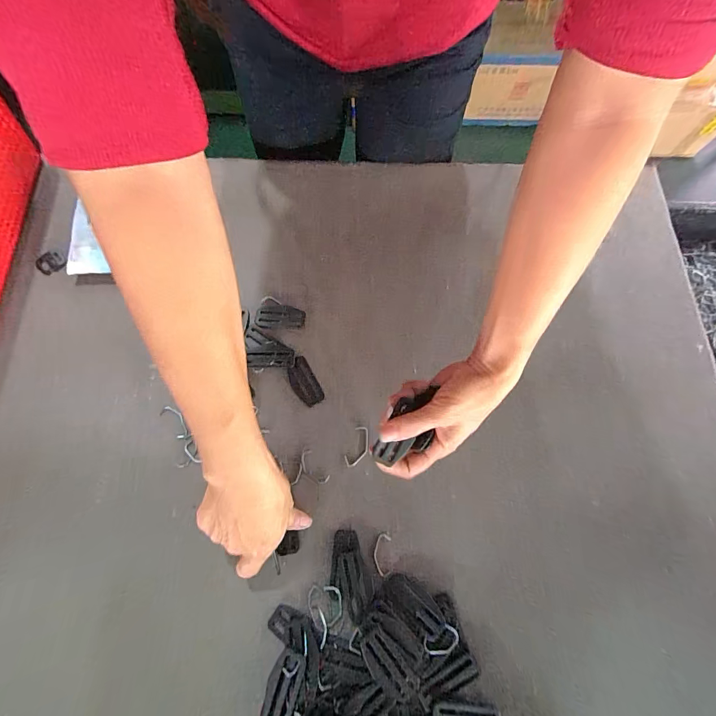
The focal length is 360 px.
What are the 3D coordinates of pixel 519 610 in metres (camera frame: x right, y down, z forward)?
(0.156, 0.243, 0.342)

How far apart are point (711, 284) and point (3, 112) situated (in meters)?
0.95

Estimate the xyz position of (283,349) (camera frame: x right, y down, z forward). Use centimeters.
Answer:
(-8.5, -0.9, 40.8)

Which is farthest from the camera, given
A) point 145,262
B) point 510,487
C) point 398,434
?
point 510,487

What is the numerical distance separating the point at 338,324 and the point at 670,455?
393 millimetres

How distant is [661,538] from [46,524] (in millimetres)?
617

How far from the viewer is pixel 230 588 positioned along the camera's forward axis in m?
0.34

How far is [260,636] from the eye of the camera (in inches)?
12.93

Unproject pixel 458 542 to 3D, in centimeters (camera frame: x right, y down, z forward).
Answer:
(10.1, 18.5, 35.7)

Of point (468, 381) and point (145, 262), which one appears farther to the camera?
point (468, 381)

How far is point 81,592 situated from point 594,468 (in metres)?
0.53

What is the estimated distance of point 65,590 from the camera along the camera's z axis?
33.1 cm

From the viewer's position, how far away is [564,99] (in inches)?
9.54

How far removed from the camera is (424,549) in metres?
0.35

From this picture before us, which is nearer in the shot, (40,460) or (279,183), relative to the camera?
(40,460)

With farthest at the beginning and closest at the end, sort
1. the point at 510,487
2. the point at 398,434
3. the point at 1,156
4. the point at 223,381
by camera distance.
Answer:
the point at 1,156
the point at 510,487
the point at 398,434
the point at 223,381

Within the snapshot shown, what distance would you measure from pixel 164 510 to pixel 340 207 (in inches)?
16.19

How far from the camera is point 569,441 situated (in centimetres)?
39.6

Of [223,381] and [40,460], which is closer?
[223,381]

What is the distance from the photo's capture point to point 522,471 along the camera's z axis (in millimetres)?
385

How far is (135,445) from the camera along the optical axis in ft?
1.25

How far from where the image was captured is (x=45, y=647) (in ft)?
1.04

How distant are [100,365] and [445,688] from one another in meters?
0.48
